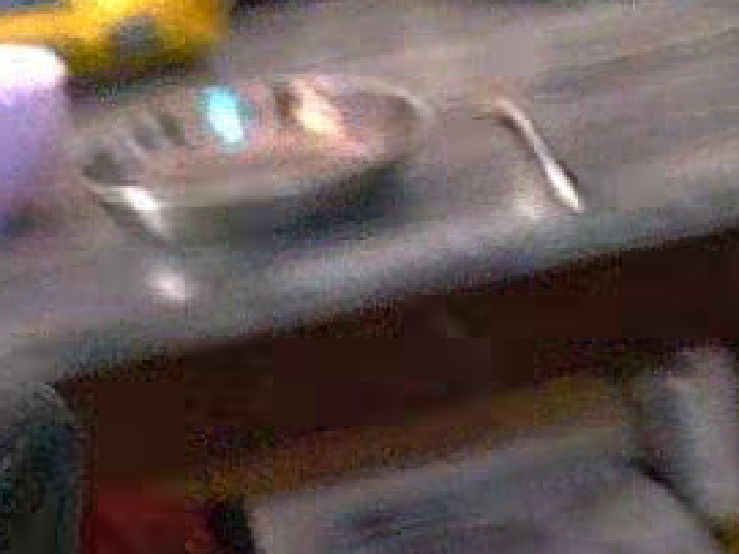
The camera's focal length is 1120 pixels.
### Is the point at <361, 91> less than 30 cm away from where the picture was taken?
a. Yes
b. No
b

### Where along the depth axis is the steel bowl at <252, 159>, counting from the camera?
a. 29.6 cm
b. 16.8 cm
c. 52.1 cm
c

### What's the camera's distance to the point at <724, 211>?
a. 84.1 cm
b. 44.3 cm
b

